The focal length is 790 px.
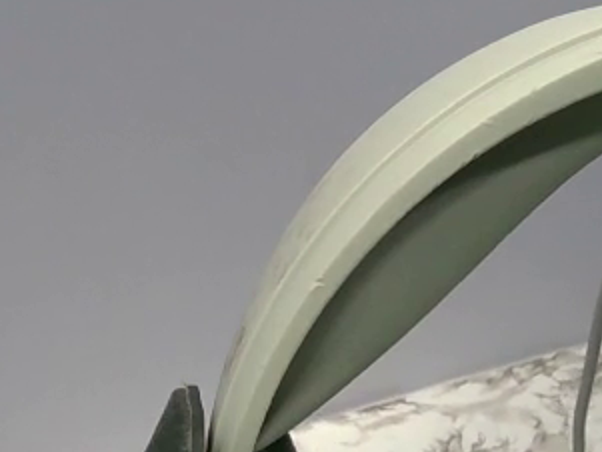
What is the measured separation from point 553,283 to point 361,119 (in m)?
0.392

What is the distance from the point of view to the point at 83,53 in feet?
1.907

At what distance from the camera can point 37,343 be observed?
0.698m

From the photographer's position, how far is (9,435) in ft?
2.429

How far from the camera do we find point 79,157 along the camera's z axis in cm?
62.1

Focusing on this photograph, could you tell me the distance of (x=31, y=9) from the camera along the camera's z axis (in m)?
0.552

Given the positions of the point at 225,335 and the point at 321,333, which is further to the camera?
the point at 225,335

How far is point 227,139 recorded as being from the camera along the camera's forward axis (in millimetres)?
668

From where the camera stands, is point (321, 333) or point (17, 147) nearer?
point (321, 333)

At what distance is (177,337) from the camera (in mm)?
762

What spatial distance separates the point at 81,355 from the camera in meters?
0.726

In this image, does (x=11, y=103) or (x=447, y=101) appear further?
(x=11, y=103)

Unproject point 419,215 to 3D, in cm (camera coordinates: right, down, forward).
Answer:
(1.7, -0.1, 11.6)

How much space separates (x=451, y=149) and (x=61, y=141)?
0.544 meters

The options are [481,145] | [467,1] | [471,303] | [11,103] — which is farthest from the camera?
[471,303]

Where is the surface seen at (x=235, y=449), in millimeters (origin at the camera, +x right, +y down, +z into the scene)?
(-9, 32, 109)

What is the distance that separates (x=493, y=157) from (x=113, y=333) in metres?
0.655

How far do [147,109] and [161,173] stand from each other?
0.195 ft

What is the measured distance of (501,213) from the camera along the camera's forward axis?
0.120 m

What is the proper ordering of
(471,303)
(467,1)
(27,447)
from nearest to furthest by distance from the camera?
(467,1) → (27,447) → (471,303)

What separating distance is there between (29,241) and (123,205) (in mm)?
82

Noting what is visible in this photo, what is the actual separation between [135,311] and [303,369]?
62.8 cm

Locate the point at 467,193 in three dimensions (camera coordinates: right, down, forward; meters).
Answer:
(0.024, -0.005, 0.116)
